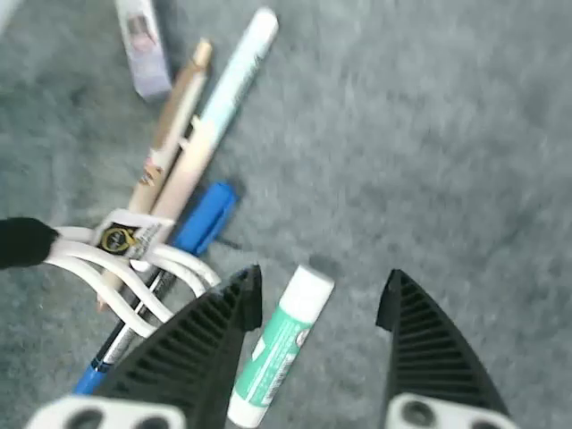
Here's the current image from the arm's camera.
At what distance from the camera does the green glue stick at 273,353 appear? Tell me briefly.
Maybe 197 mm.
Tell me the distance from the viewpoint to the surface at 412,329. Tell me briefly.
Approximately 101 mm.
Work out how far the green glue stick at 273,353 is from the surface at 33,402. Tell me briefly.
134 mm or so.
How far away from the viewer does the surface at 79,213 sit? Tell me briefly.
Looks like 217 mm.
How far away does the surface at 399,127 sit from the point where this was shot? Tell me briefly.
About 212 mm.
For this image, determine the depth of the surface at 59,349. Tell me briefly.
About 214 mm from the camera.
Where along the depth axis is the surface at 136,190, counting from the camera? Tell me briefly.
Maybe 202 mm.
